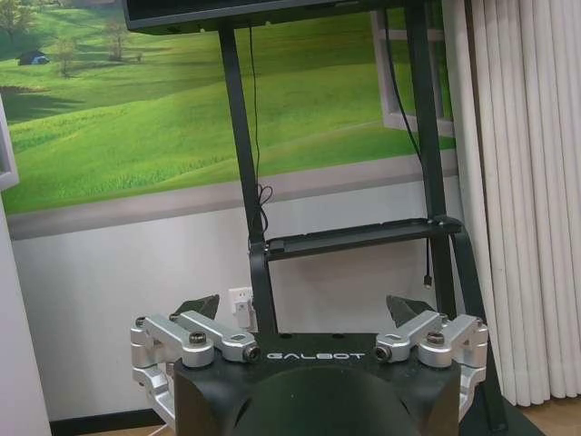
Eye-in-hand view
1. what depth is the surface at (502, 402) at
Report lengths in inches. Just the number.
33.7
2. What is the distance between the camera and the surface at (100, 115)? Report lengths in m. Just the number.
1.113
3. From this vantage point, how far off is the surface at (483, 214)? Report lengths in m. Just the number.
0.990
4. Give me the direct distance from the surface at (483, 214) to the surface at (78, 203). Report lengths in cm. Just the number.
123.2
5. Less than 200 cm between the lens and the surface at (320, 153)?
Yep.
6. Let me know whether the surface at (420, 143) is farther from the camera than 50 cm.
Yep.
